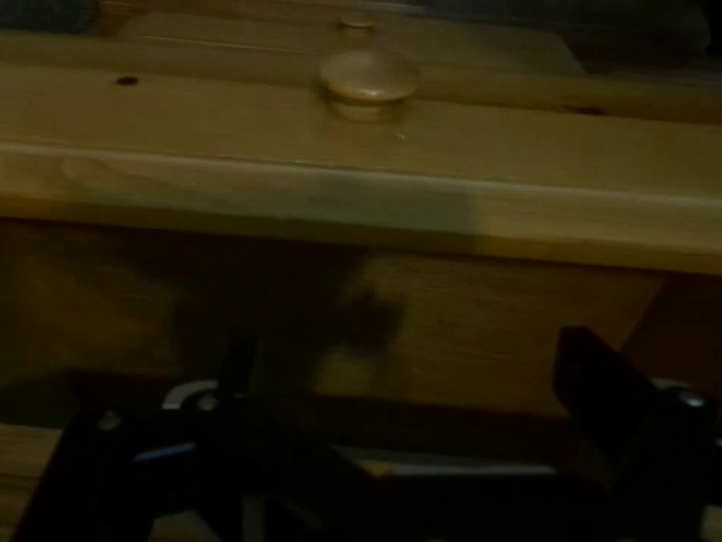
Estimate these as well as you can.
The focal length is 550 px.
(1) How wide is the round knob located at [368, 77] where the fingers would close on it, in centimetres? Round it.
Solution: 4 centimetres
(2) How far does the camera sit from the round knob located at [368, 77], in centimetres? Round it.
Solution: I'd estimate 24 centimetres.
